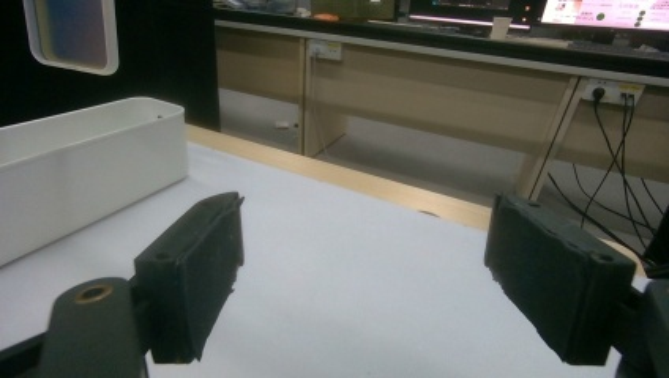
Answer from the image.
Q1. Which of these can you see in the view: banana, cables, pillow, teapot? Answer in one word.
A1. Cables

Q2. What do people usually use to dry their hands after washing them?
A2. A towel

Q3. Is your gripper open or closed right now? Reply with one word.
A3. Open

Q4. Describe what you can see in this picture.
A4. Two dark gripper fingers are spread over a white-covered table with a white container on the left, and a long desk with screens and cables stands in the background.

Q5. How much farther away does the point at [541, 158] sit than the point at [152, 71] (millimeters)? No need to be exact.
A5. 461 mm

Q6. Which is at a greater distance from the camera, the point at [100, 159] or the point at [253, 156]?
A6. The point at [253, 156]

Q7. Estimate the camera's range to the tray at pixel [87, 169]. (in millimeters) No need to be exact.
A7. 346 mm

